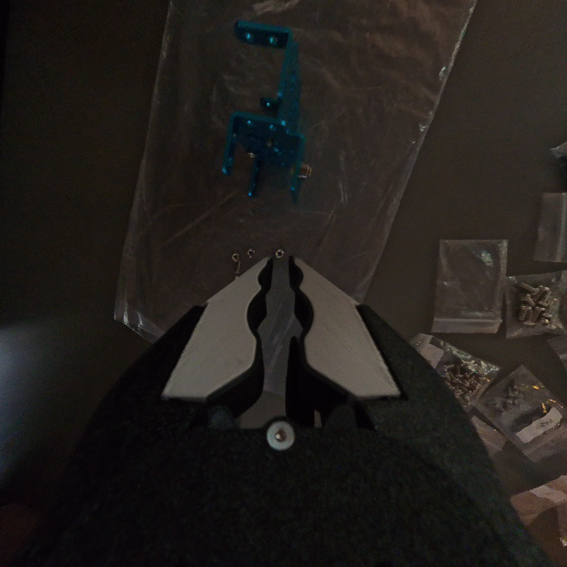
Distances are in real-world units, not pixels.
Checking: how far is pixel (488, 348) from pixel (365, 241)?
Looks like 4.2 inches.

Quick check: how far is pixel (295, 349) from pixel (294, 451)?
They're about 4.9 inches apart.

Give me the depth of pixel (295, 349).
The camera is 6.8 inches from pixel (295, 349).

Need to know the nearer one: pixel (294, 451) or pixel (365, 241).
I'd say pixel (294, 451).

Depth ordering question: pixel (313, 448) in front of pixel (488, 348) relative to the camera?
Yes

